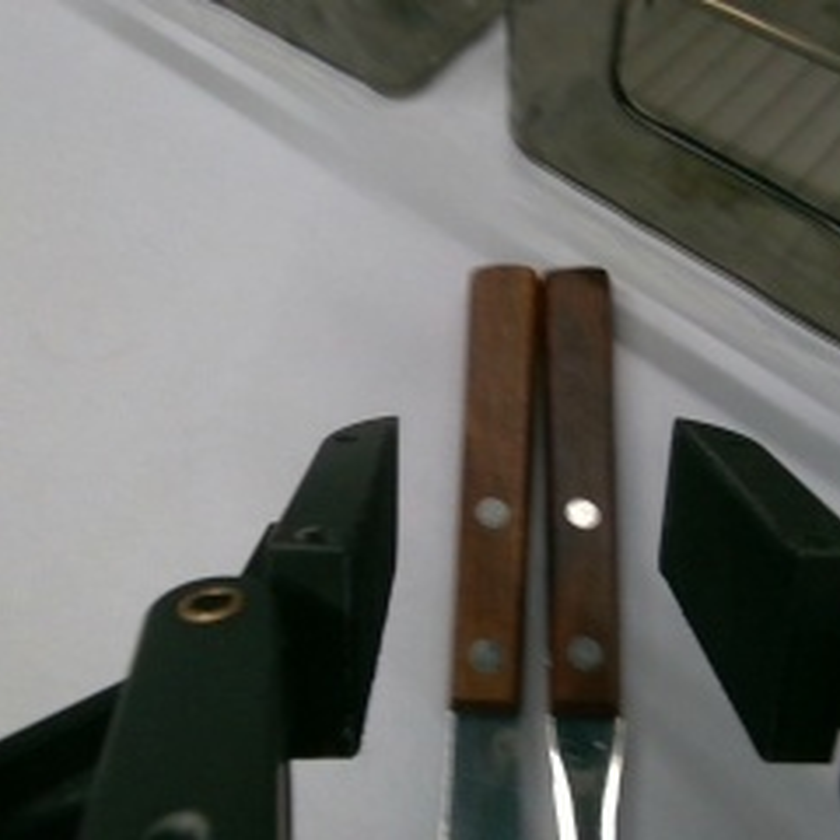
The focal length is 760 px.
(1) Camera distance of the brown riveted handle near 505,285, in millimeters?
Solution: Approx. 170 mm
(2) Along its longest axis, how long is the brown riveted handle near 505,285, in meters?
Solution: Approx. 0.093 m
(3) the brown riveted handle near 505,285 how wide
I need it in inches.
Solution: Approx. 0.5 in
